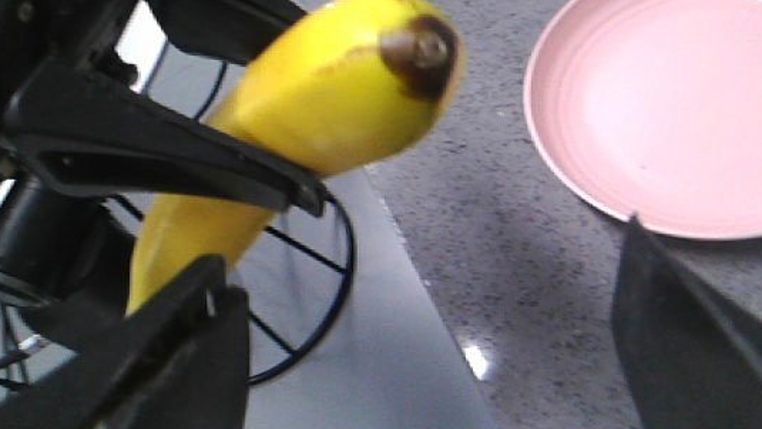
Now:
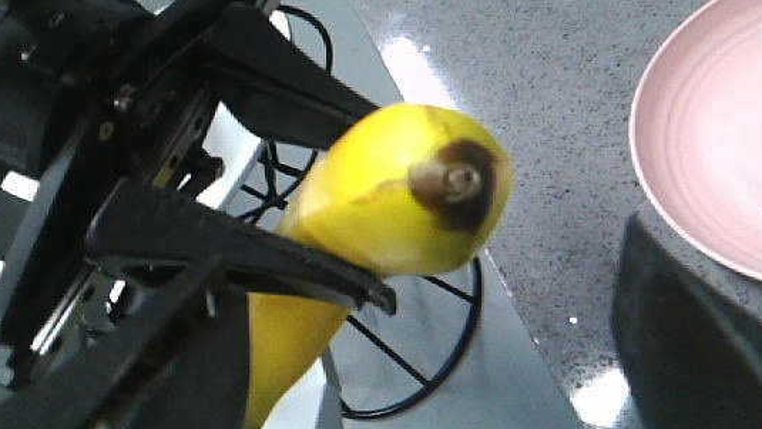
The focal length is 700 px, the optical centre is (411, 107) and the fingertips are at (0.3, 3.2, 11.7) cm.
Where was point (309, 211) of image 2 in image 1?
[251, 99]
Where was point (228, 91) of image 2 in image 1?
out of view
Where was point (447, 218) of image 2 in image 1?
[413, 86]
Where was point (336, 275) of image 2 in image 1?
[271, 170]
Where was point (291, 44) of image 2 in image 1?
out of view
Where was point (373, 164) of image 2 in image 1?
[340, 35]
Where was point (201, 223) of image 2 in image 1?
[131, 110]
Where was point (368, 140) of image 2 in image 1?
[333, 19]
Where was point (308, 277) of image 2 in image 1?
[240, 171]
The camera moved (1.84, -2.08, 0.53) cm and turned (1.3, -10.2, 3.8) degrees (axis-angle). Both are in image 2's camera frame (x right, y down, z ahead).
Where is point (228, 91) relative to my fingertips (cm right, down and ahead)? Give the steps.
Same point in image 1: out of view, so can't triangulate
Estimated depth ≈ 23.2 cm
Right of the camera = (x - centre x) * depth / focal length = (228 - 411) * 23.2 / 700 = -6.1 cm
Down from the camera = (y - centre y) * depth / focal length = (91 - 107) * 23.2 / 700 = -0.5 cm
Offset = (right, down, depth) - fingertips = (-6.1, -0.5, 23.2) - (0.3, 3.2, 11.7) = (-6.4, -3.7, 11.5) cm
Between the fingers? no
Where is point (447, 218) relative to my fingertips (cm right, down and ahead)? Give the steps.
Same point in image 1: (413, 86)
Lens distortion: small
Without the rotation = (413, 86) rotated by (-1.3, 10.2, -3.8) degrees = (538, 97)
Shift in y = 97 - 218 = -121 px
Pixels from centre = 97 - 107 = -10 px
Depth = (focal length * move down - pixels from centre * move ahead) / shift = (700 * (-2.08) - (-10) * 0.53) / (-121) = (-1456 - (-5.3)) / (-121) = -1450.7 / (-121) = 12.0 cm
Right of the camera = (x - centre x) * depth / focal length = (447 - 411) * 12.0 / 700 = 0.6 cm
Down from the camera = (y - centre y) * depth / focal length = (218 - 107) * 12.0 / 700 = 1.9 cm
Offset = (right, down, depth) - fingertips = (0.6, 1.9, 12.0) - (0.3, 3.2, 11.7) = (0.3, -1.3, 0.3) cm
Between the fingers? maybe
